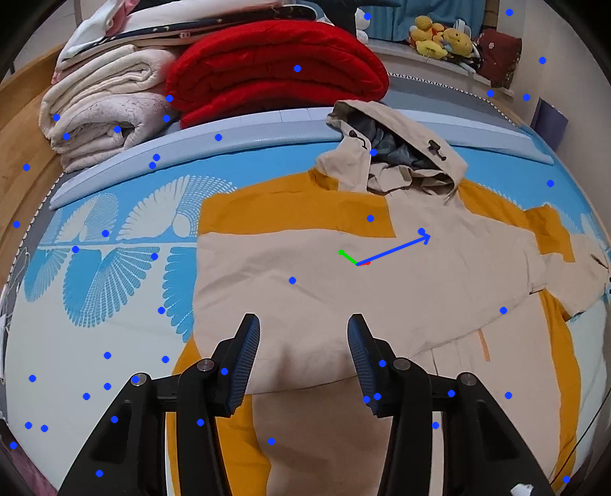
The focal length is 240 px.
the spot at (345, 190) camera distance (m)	0.308
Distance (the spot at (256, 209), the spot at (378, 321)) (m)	0.198
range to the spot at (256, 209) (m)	0.291
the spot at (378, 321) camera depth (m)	0.229
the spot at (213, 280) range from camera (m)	0.248
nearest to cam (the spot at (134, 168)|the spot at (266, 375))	spot at (266, 375)
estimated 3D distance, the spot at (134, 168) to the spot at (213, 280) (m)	0.426
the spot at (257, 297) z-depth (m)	0.240
